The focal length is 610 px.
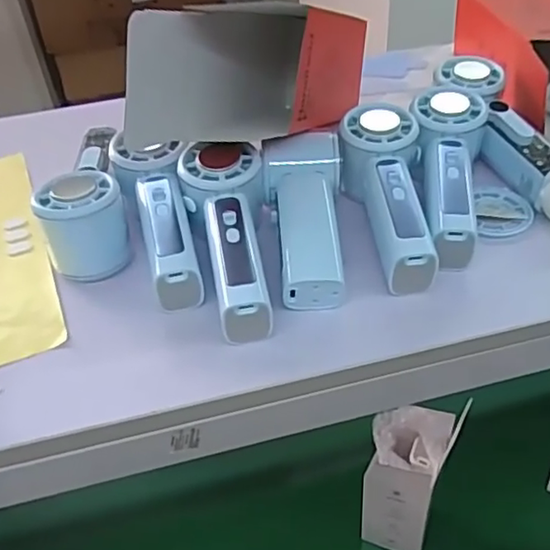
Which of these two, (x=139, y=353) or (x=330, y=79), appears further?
(x=330, y=79)

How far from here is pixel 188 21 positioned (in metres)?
0.383

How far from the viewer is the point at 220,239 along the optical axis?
1.292 ft

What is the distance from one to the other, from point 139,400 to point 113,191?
0.476 ft

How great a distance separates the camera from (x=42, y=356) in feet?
1.260

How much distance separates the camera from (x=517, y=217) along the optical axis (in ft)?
1.476

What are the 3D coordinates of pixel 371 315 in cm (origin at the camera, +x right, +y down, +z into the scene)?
(6.4, 2.7, 40.7)

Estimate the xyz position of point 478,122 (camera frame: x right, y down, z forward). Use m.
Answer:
(0.153, -0.114, 0.457)

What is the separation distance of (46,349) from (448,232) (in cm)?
26.9

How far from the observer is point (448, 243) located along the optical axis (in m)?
0.396

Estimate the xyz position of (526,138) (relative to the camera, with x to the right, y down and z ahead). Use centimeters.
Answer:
(19.1, -10.4, 46.3)

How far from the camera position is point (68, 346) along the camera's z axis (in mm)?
391

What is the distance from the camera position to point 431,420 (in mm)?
652

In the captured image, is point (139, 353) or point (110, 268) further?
point (110, 268)

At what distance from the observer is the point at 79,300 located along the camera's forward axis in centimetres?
42.1

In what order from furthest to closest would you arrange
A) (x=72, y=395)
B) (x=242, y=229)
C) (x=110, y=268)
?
(x=110, y=268)
(x=242, y=229)
(x=72, y=395)

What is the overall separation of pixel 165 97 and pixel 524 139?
0.270 meters

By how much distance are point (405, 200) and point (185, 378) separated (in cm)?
18.6

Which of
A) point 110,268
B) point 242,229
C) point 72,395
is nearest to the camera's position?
point 72,395

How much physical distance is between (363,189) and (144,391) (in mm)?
215

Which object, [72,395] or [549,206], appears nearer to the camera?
[72,395]

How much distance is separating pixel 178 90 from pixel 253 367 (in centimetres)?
18.5

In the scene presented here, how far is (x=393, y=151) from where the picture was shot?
44.0 centimetres
